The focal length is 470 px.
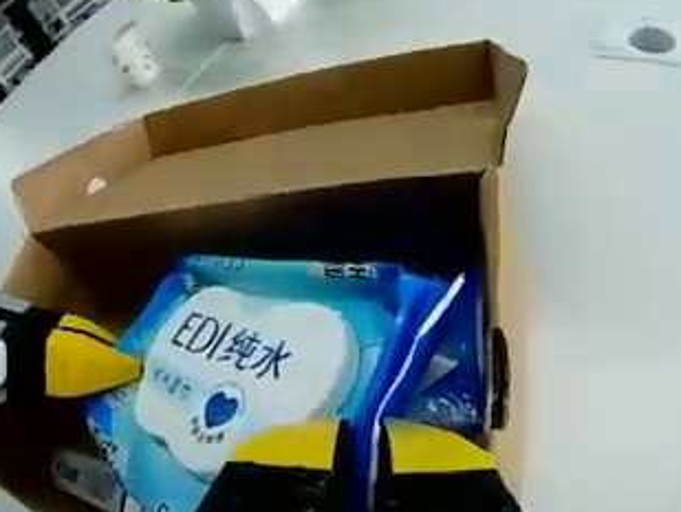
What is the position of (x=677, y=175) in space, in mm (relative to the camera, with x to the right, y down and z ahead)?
(196, -41, 217)

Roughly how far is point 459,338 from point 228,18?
521mm

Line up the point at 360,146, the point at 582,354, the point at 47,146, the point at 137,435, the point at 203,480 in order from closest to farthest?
the point at 203,480 < the point at 137,435 < the point at 582,354 < the point at 360,146 < the point at 47,146

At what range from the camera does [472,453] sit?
0.092 m

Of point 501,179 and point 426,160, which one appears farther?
point 426,160

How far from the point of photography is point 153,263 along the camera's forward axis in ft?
0.854

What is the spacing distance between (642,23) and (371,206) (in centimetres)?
31.9

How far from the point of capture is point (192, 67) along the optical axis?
55.3 cm

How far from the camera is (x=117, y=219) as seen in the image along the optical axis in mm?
234

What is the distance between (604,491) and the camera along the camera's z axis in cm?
15.4

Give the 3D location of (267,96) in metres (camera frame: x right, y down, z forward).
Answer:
(-0.055, -0.118, 0.331)

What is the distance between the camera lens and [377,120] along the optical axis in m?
0.293

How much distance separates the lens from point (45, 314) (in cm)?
19.6

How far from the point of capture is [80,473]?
0.700ft

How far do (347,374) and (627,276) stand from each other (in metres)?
0.156

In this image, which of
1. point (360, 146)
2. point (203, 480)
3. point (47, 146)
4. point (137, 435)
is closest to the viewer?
point (203, 480)

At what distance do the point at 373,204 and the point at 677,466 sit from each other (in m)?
0.174

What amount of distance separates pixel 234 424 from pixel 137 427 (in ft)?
0.191

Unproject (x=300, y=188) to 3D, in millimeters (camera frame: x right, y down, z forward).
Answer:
(-16, -27, 188)

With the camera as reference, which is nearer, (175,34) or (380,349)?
(380,349)

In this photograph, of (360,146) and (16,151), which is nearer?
(360,146)

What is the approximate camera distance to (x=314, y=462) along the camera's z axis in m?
0.091

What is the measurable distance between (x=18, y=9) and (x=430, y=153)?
561.3cm
